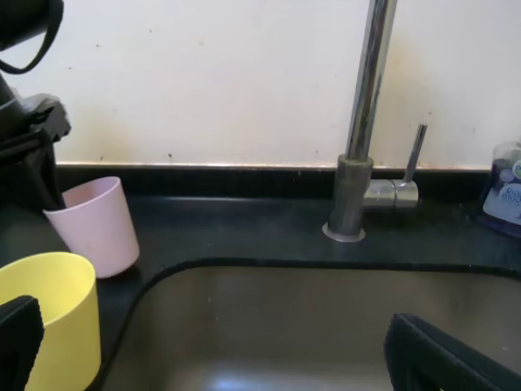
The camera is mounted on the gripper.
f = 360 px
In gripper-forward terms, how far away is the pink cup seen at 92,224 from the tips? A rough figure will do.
19 cm.
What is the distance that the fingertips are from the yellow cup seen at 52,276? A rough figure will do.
21 cm.
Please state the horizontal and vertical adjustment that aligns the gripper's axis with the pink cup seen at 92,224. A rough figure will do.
11 cm to the left, then 9 cm down.
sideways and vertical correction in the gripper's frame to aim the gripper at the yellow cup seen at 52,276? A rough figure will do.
13 cm to the left, then 10 cm down.
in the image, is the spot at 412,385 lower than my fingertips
Yes.
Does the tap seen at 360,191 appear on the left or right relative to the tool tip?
Right.
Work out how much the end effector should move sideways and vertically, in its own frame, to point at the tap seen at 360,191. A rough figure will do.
15 cm to the right, then 10 cm down.
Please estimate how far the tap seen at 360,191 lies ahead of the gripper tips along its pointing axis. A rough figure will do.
27 cm.
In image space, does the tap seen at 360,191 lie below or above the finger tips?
Above.
